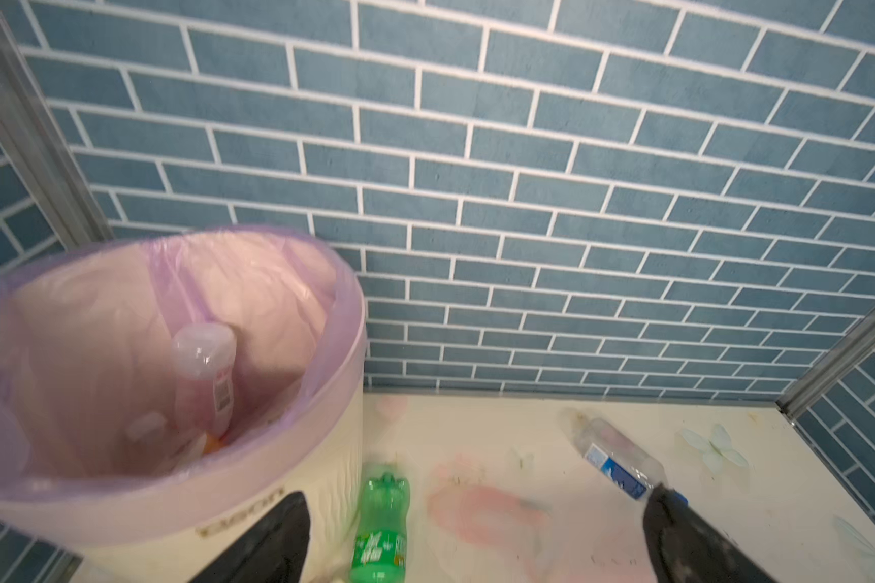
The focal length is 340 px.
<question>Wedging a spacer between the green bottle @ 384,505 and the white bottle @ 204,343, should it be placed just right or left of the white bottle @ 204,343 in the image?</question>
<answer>right</answer>
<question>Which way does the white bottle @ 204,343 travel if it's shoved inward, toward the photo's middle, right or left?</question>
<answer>right</answer>
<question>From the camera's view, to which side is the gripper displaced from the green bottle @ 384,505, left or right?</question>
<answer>right</answer>
